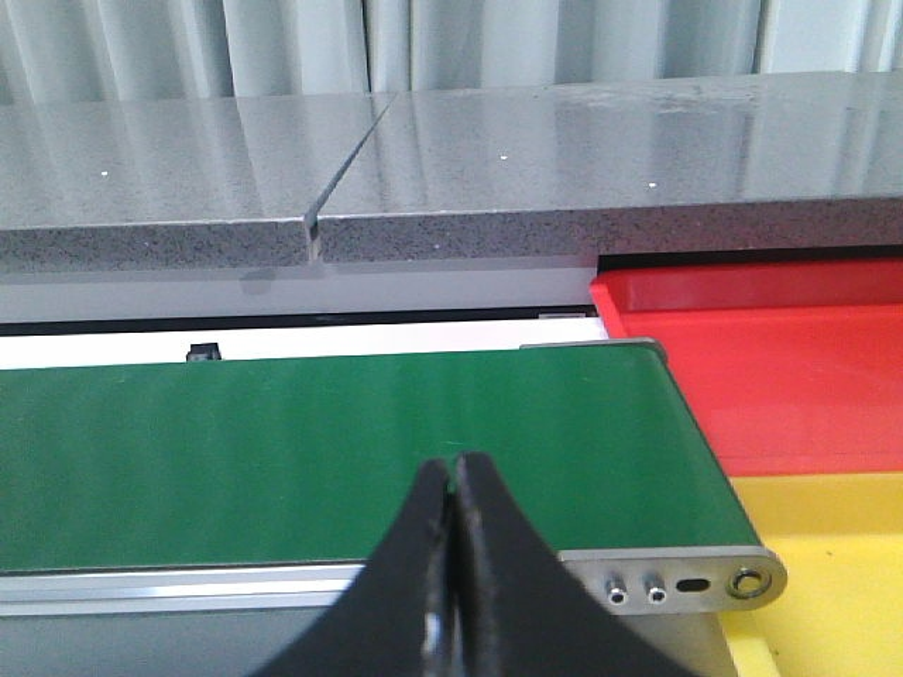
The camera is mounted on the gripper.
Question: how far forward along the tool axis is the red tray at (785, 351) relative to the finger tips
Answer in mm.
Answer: 362mm

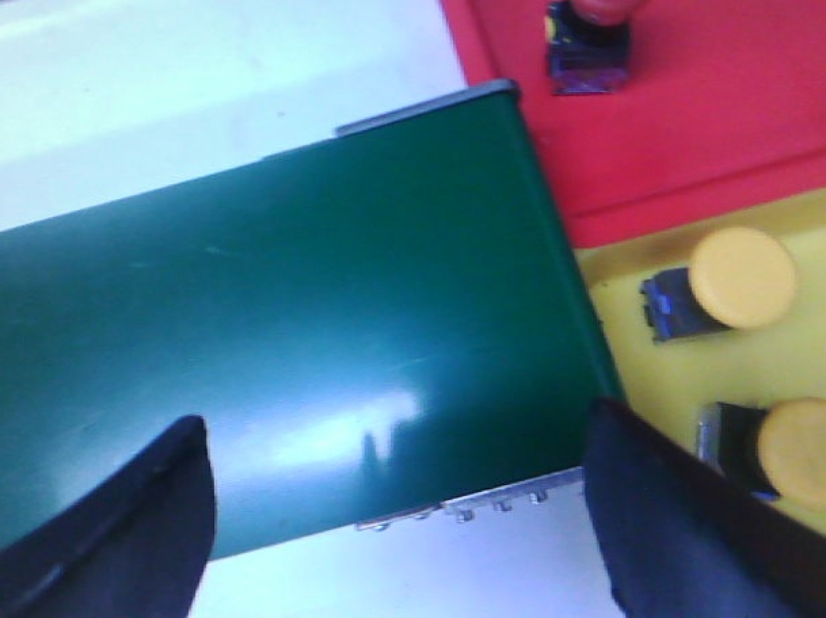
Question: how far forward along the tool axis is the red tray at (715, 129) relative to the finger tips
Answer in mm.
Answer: 245mm

